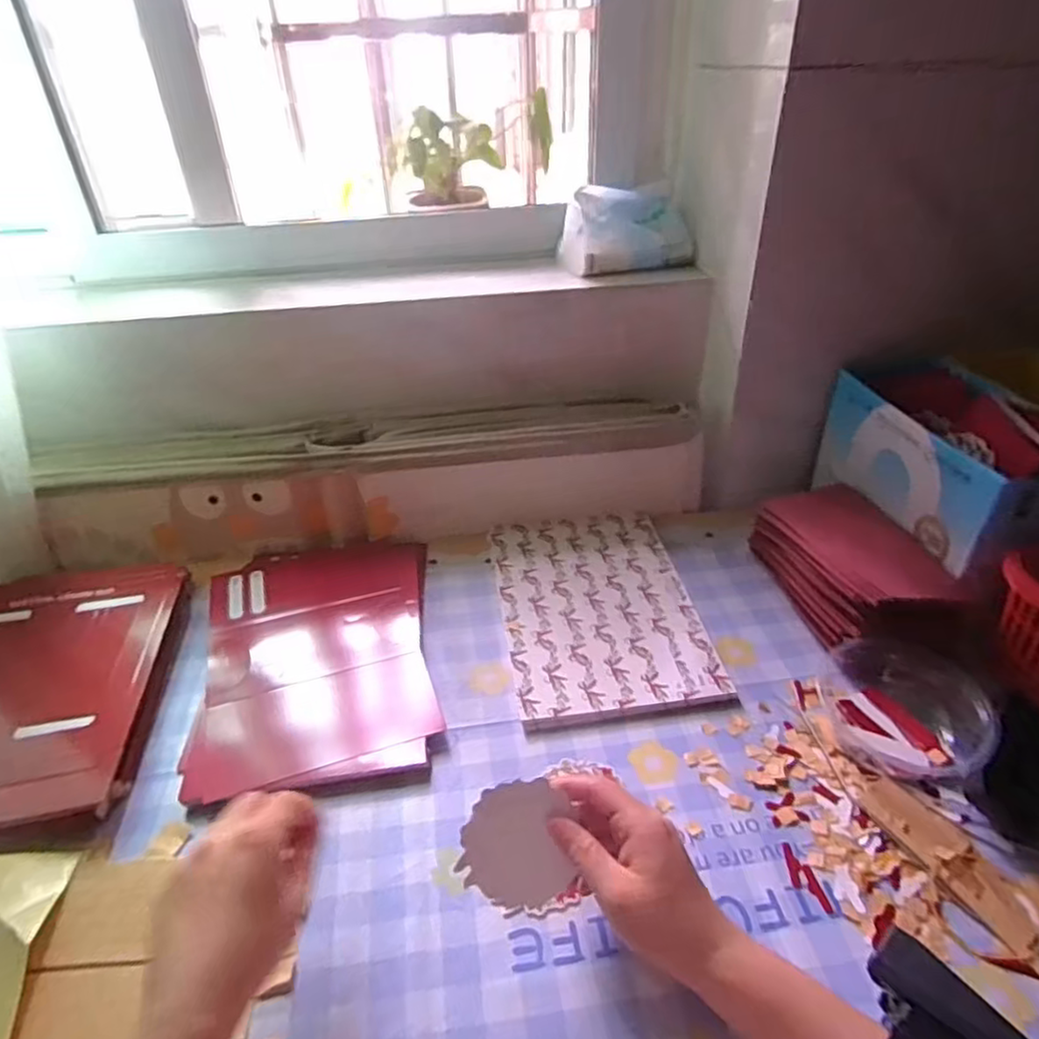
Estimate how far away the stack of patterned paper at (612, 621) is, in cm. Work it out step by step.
Edge pixels: (517, 709), (730, 676)
True span ≈ 20.2 cm
Span in pixels = √((730 − 517)² + (709 − 676)²) = 216 px
Focal length ≈ 680 px
Distance from the camera = focal length × true span ÷ span in pixels = 680 × 20.2 ÷ 216 = 63.6 cm
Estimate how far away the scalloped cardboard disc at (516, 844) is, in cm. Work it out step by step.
Edge pixels: (516, 780), (516, 911)
True span ≈ 7.5 cm
Span in pixels = 911 − 780 = 131 px
Distance from the camera = focal length × true span ÷ span in pixels = 680 × 7.5 ÷ 131 = 38.9 cm
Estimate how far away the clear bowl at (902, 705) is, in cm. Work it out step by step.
Edge pixels: (829, 710), (998, 710)
True span ≈ 12.5 cm
Span in pixels = 998 − 829 = 169 px
Distance from the camera = focal length × true span ÷ span in pixels = 680 × 12.5 ÷ 169 = 50.3 cm
